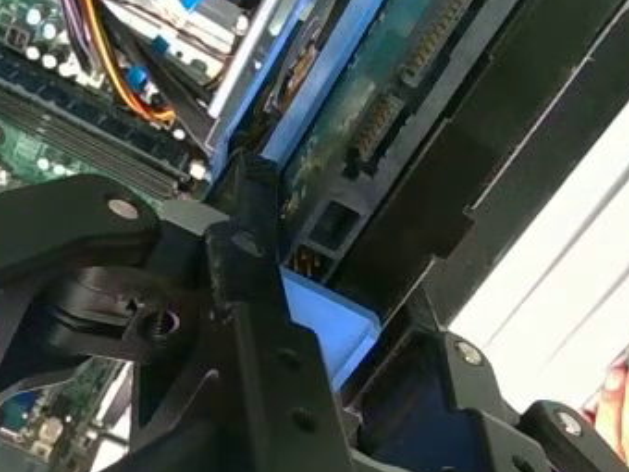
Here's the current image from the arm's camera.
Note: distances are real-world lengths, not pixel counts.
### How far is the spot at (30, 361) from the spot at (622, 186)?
38.4 centimetres

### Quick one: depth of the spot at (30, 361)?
10.2 centimetres

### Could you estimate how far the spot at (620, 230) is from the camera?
43.2 centimetres

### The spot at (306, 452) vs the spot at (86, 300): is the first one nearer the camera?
yes

